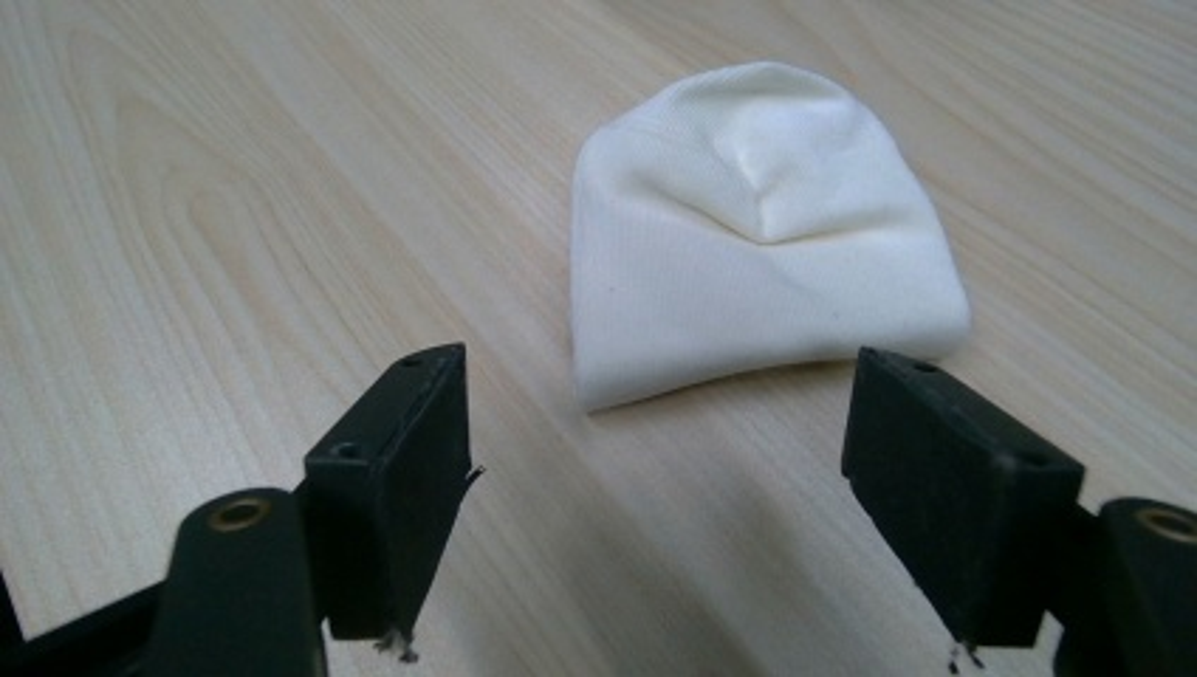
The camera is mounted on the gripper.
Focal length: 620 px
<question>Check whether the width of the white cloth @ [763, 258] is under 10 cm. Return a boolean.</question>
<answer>true</answer>
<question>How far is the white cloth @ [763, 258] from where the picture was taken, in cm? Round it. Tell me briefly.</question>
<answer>The range from the camera to the white cloth @ [763, 258] is 14 cm.</answer>
